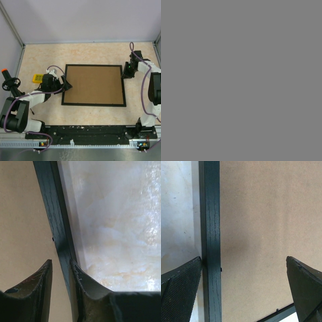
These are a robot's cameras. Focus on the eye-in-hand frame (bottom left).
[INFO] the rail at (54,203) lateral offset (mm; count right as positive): -5
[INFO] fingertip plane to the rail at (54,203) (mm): 34
